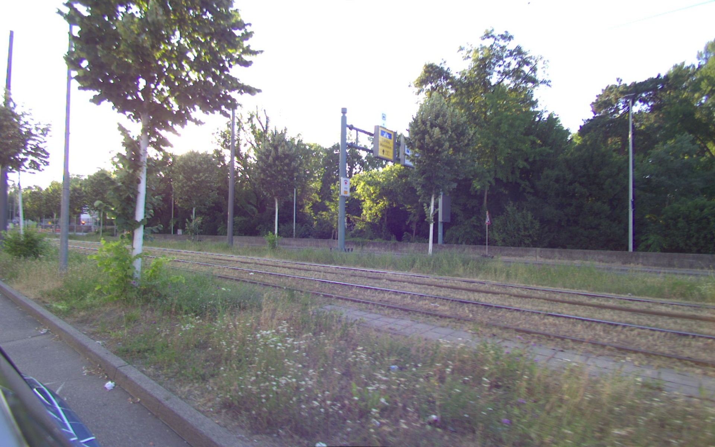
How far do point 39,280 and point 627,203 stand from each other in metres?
26.5

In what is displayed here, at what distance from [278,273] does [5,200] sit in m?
14.1

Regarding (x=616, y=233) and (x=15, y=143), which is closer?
(x=15, y=143)

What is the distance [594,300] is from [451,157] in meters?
7.48

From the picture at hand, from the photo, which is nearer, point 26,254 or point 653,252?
point 26,254

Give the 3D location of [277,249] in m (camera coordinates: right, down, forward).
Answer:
(-4.17, 1.47, 20.87)

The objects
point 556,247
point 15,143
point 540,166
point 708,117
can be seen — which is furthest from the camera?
point 708,117

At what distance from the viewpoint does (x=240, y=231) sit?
144 ft

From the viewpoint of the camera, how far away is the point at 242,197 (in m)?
45.2

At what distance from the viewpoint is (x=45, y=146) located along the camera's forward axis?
13717 millimetres

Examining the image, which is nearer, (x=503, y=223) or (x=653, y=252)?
(x=653, y=252)

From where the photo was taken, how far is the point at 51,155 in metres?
14.2

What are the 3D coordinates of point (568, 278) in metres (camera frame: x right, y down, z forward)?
(6.33, 1.59, 10.86)

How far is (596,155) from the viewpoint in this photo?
2214 cm

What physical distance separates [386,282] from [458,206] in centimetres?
1933

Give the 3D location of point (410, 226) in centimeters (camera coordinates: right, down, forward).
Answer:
(532, 40, 3385)

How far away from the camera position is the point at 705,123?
37.7 meters

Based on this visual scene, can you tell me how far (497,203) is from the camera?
97.8 ft

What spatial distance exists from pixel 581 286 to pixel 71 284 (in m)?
11.5

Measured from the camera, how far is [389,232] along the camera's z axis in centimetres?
3277

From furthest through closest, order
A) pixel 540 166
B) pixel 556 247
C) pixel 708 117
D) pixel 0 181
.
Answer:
pixel 708 117 > pixel 540 166 > pixel 556 247 > pixel 0 181

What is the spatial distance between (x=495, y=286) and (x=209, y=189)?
2449 centimetres

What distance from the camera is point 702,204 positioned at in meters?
19.1
